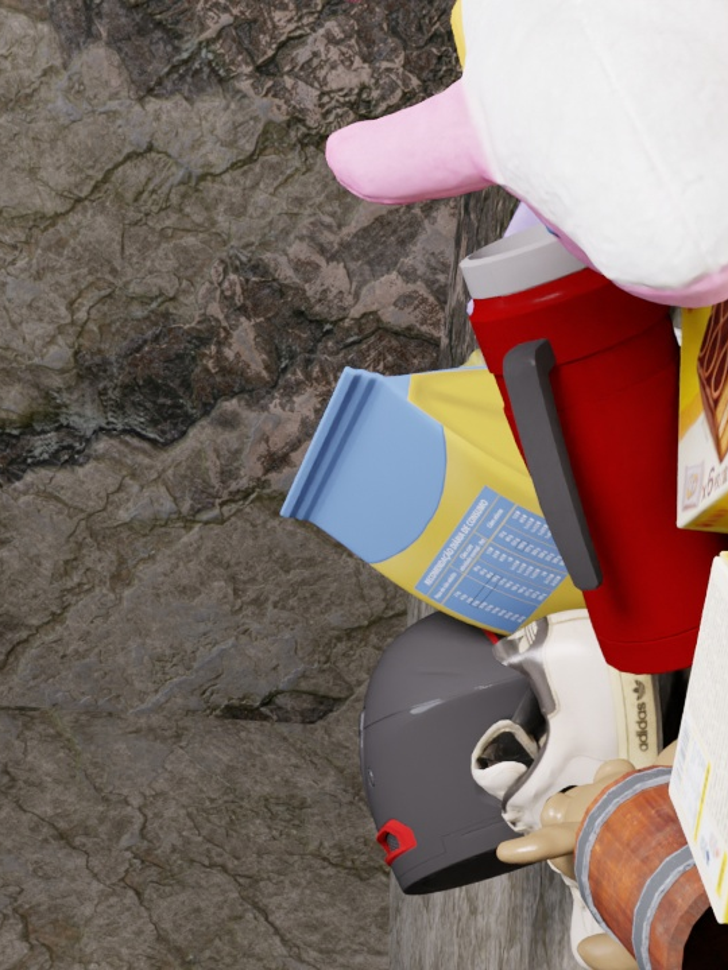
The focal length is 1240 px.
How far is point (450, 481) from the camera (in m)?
0.650
